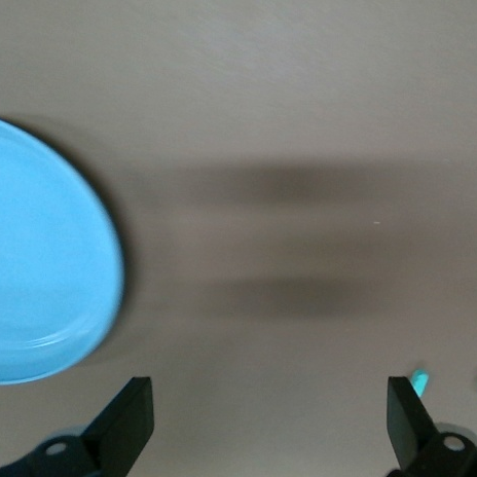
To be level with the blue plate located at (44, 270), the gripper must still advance 128 millimetres.
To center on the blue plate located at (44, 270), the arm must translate left.
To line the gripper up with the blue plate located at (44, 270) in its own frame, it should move 174 millimetres left and 25 millimetres up.
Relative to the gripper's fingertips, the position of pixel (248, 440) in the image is lower.
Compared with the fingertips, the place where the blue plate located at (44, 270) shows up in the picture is higher.
